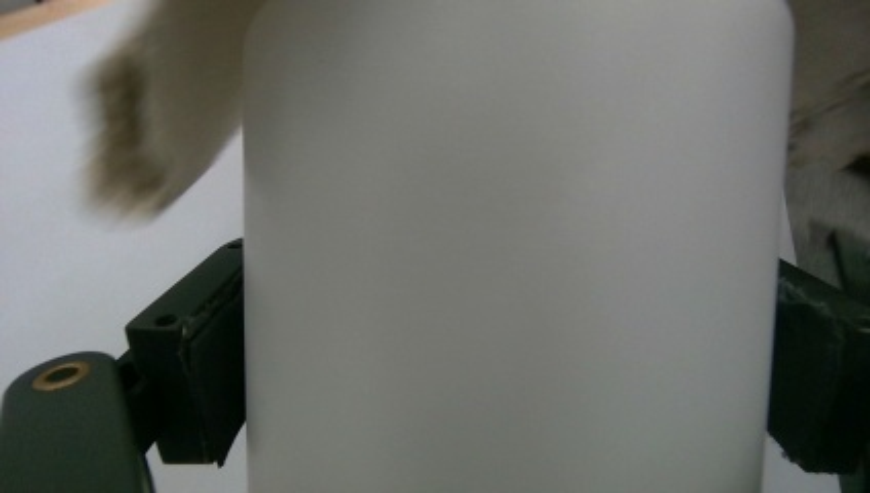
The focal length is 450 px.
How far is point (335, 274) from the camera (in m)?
0.061
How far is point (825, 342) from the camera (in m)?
0.068
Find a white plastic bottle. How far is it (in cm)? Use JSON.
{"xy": [513, 255], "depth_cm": 5.7}
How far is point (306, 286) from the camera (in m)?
0.063
